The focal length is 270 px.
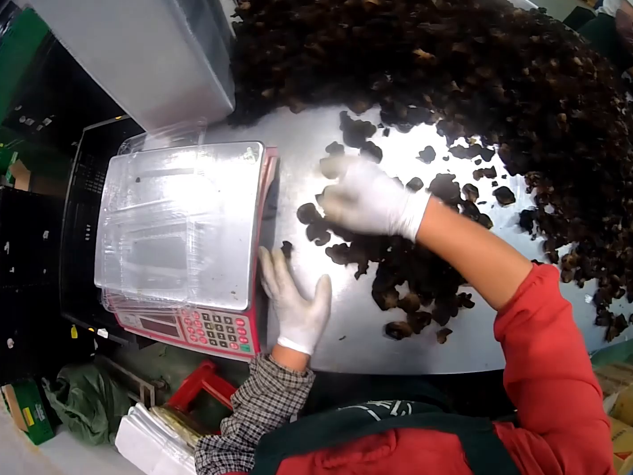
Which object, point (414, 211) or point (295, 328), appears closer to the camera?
point (414, 211)

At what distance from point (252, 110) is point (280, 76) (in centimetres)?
7.7

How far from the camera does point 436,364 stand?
0.383 metres

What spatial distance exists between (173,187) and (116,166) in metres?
0.136

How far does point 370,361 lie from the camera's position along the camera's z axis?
15.67 inches

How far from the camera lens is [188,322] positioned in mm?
370

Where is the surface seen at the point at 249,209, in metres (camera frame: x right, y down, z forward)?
(-0.084, -0.036, 0.333)

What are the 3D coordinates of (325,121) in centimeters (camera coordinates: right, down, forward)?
(1.3, -20.3, 44.8)

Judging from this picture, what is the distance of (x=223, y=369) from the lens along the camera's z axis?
113.4cm

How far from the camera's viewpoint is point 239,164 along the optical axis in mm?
338

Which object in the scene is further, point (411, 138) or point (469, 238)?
point (411, 138)

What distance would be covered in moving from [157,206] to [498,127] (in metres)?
0.586

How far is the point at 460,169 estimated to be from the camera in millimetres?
419

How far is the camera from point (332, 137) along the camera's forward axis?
17.44 inches

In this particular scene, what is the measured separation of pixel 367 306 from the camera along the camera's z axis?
0.405 meters

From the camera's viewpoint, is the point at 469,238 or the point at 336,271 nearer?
the point at 469,238

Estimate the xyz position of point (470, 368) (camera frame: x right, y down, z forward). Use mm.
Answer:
(259, 222, 370)

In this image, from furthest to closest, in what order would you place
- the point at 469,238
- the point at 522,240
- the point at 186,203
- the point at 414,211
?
the point at 522,240 > the point at 186,203 > the point at 414,211 > the point at 469,238

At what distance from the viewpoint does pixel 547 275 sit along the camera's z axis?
0.204 m

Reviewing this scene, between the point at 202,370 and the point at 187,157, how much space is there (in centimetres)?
115.1

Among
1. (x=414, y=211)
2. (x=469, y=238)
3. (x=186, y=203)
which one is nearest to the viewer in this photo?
(x=469, y=238)

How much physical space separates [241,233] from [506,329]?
1.079 ft

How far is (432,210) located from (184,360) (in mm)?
1550
